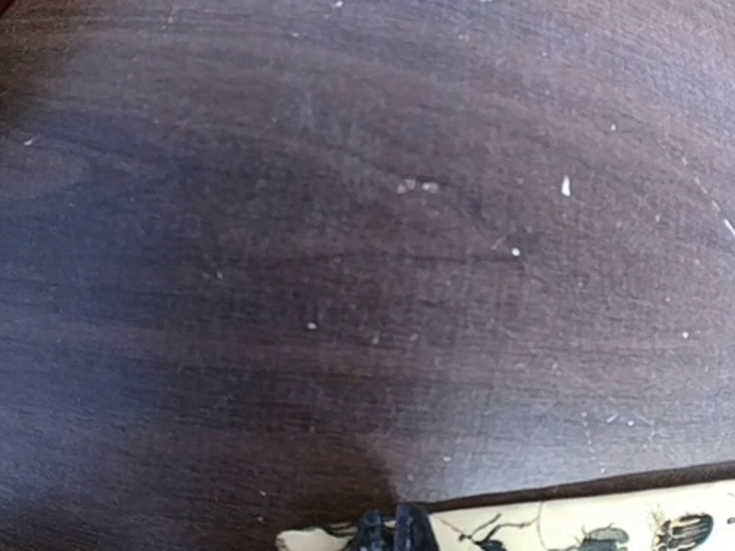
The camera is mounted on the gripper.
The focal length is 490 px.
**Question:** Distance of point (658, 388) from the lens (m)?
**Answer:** ~0.108 m

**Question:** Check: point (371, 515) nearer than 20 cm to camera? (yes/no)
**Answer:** yes

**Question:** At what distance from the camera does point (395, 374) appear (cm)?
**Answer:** ~10.2 cm

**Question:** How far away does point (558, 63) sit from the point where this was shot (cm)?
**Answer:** ~11.3 cm

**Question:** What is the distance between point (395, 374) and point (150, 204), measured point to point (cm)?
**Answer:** ~6.5 cm

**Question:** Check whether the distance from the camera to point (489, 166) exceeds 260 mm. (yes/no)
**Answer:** no

